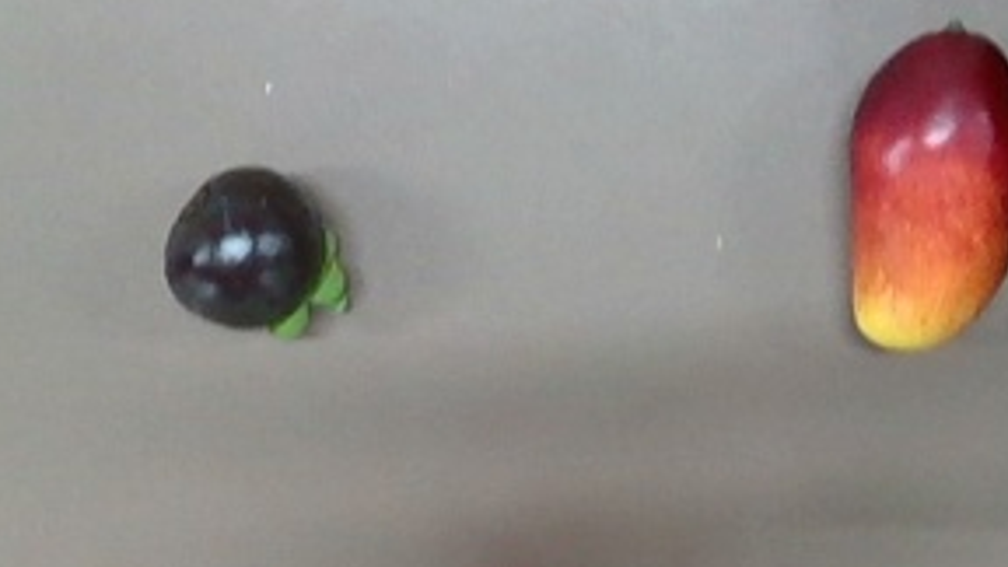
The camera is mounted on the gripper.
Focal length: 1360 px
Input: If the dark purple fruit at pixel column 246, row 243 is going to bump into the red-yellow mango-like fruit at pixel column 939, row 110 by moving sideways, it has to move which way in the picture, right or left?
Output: right
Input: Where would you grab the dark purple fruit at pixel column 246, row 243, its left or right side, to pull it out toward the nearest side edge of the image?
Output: left
